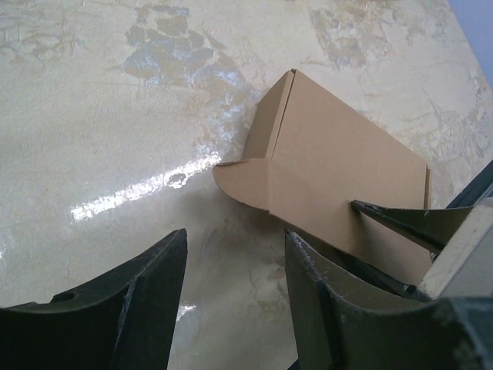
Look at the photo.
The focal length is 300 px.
remaining gripper advance to the cardboard box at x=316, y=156 (cm): 9.1
the cardboard box horizontal side vs hand: right
